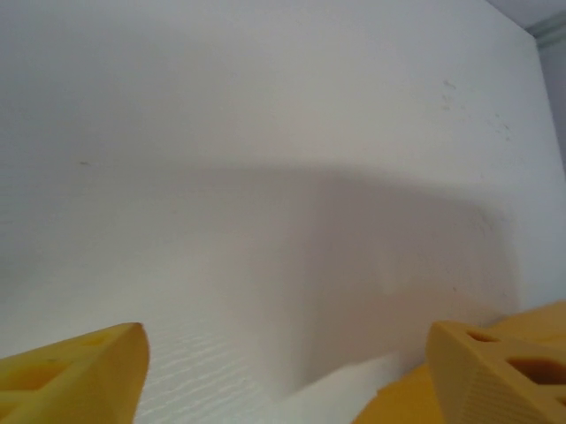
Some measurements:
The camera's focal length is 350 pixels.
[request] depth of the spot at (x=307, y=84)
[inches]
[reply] That's 8.1 inches.
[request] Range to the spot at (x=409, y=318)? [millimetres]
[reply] The camera is 234 millimetres from the spot at (x=409, y=318).
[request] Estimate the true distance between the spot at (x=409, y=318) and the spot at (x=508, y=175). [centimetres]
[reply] Best guess: 26.4 centimetres.
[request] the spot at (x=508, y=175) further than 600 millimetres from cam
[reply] no
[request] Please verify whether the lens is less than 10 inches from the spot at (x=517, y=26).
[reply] no
